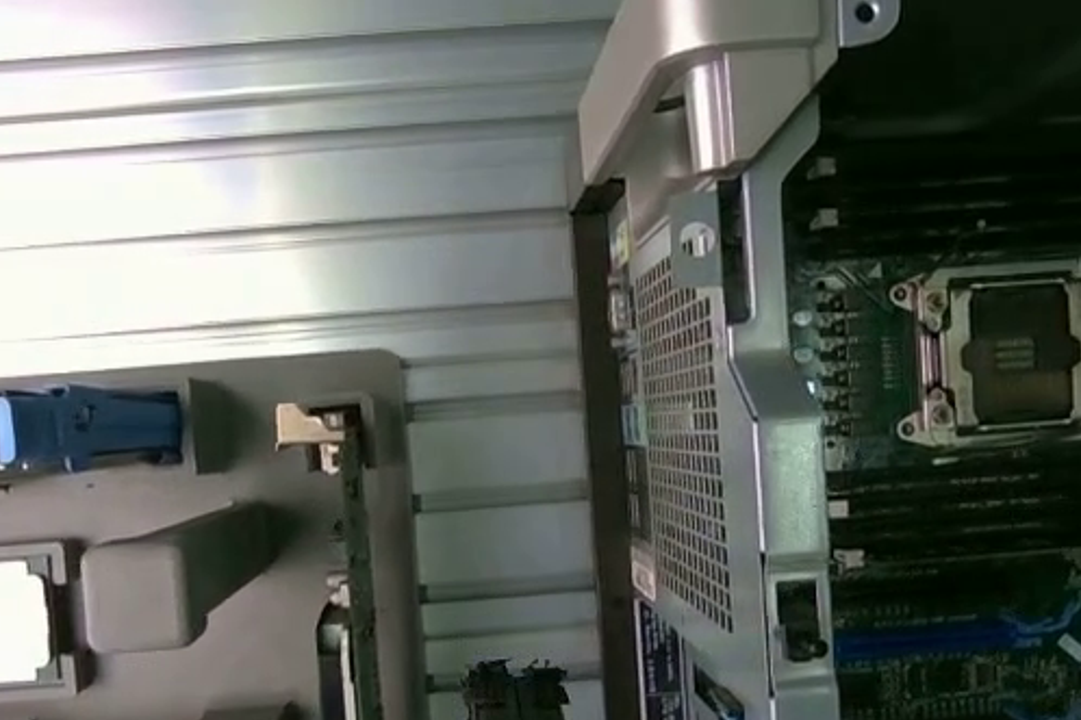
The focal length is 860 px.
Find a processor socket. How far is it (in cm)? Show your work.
Location: (1016, 339)
Opposite edges: (1009, 264), (1018, 442)
Size in pixels = sqrt((1018 - 1009)**2 + (442 - 264)**2) = 178 px
Real size ~ 7.4 cm
Depth = focal length * real size / size in pixels = 860 * 7.4 / 178 = 35.8 cm
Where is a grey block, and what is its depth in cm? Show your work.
Location: (153, 588)
Opposite edges: (163, 530), (194, 639)
Size in pixels = sqrt((194 - 163)**2 + (639 - 530)**2) = 113 px
Real size ~ 3.0 cm
Depth = focal length * real size / size in pixels = 860 * 3.0 / 113 = 22.8 cm
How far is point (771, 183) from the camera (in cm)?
21.8
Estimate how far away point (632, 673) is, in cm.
36.0
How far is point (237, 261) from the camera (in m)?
0.368
